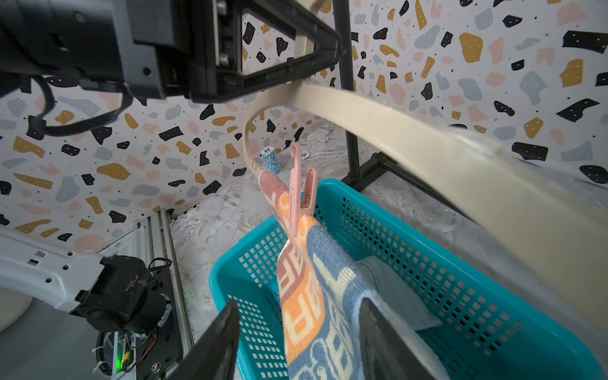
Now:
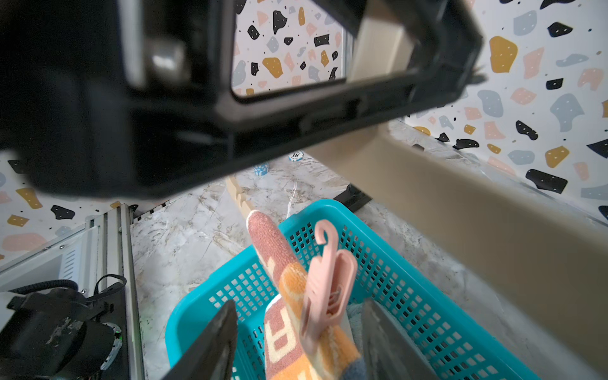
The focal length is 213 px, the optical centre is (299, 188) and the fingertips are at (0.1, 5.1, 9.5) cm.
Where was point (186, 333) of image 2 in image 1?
[224, 284]
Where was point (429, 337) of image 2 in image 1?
[431, 287]
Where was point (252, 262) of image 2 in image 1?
[270, 230]
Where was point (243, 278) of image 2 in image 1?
[264, 244]
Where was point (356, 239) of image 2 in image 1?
[354, 207]
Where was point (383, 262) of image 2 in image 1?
[381, 224]
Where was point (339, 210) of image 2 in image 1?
[338, 186]
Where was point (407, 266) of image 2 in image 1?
[401, 224]
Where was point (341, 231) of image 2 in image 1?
[343, 204]
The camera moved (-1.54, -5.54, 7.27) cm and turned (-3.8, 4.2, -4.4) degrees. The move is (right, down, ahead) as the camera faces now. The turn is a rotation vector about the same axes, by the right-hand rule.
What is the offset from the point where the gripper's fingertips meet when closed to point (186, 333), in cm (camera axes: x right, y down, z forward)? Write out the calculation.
In image 1: (224, 284)
Lens distortion: small
Without the rotation = (224, 284) rotated by (3.8, -4.2, 4.4) degrees = (202, 263)
Parallax in y = 263 - 333 = -70 px
Pixels from centre = 263 - 188 = 75 px
Depth = (focal length * move down - pixels from centre * move ahead) / parallax = (213 * (-5.54) - 75 * 7.27) / (-70) = (-1180.02 - 545.25) / (-70) = -1725.27 / (-70) = 24.6 cm
Right of the camera ≈ -13.1 cm
Down from the camera ≈ 15.6 cm
Offset = (right, down, depth) - fingertips = (-13.1, 15.6, 24.6) - (0.1, 5.1, 9.5) = (-13.2, 10.5, 15.1) cm
Between the fingers? no
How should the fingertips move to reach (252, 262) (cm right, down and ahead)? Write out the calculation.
In image 1: (270, 230)
Lens distortion: small
Without the rotation = (270, 230) rotated by (3.8, -4.2, 4.4) degrees = (252, 213)
Parallax in y = 213 - 262 = -49 px
Pixels from centre = 213 - 188 = 25 px
Depth = (focal length * move down - pixels from centre * move ahead) / parallax = (213 * (-5.54) - 25 * 7.27) / (-49) = (-1180.02 - 181.75) / (-49) = -1361.77 / (-49) = 27.8 cm
Right of the camera ≈ -6.1 cm
Down from the camera ≈ 8.9 cm
Offset = (right, down, depth) - fingertips = (-6.1, 8.9, 27.8) - (0.1, 5.1, 9.5) = (-6.2, 3.8, 18.3) cm
Between the fingers? no
